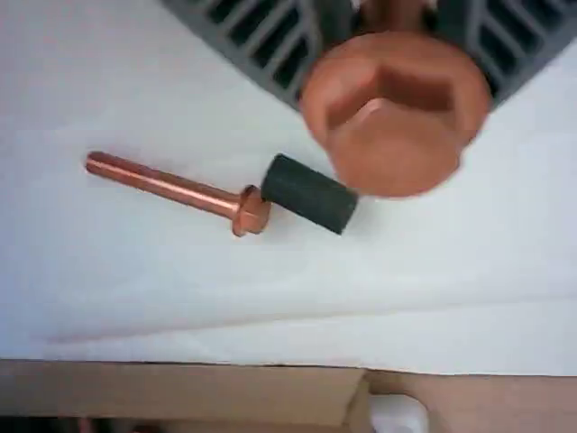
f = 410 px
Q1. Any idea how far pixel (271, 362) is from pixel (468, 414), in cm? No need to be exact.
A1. 15 centimeters.

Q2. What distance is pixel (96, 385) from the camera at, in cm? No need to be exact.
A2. 27 centimeters.

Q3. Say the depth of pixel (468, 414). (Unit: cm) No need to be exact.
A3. 31 centimeters.

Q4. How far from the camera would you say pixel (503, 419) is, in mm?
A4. 311 millimeters.

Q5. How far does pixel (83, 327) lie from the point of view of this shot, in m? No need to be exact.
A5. 0.28 meters.

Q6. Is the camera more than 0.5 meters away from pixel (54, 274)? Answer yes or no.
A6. No.

